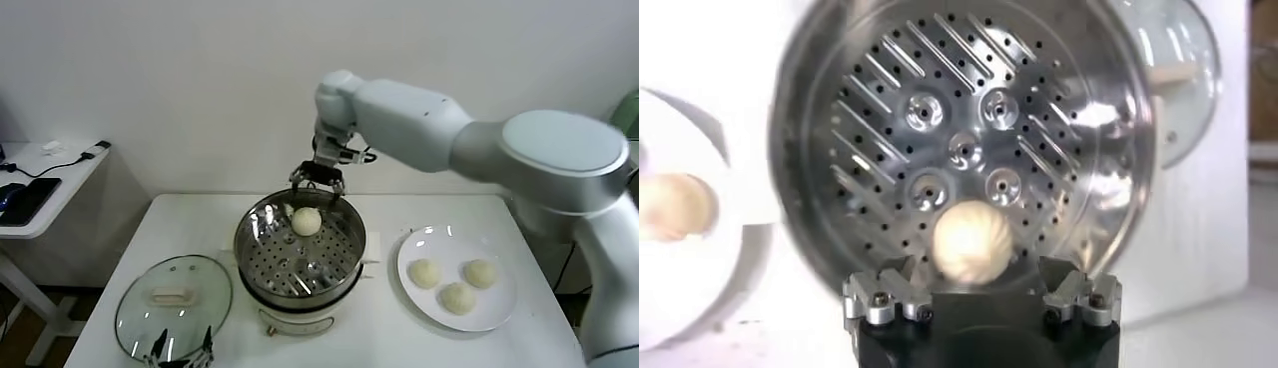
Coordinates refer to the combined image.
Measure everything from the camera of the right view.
[request] Ranking the perforated tray located at [969, 150] and the point at [668, 254] by distance from the camera, which comes out farther?
[reply] point at [668, 254]
[request] What's the distance from my viewpoint to the point at [917, 181] in cm? Leave out the unit.
[reply] 32.1
[request] the point at [727, 246] or the point at [1169, 74] nearer to camera
[reply] point at [727, 246]
[request] Report the depth value at the point at [673, 87]. [cm] Leave out the unit.
[reply] 38.9
